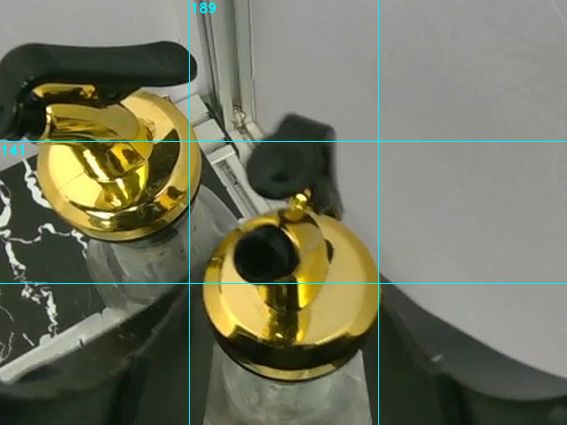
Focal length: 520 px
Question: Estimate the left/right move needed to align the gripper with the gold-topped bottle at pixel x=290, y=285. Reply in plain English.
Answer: 0.2cm right, roughly.

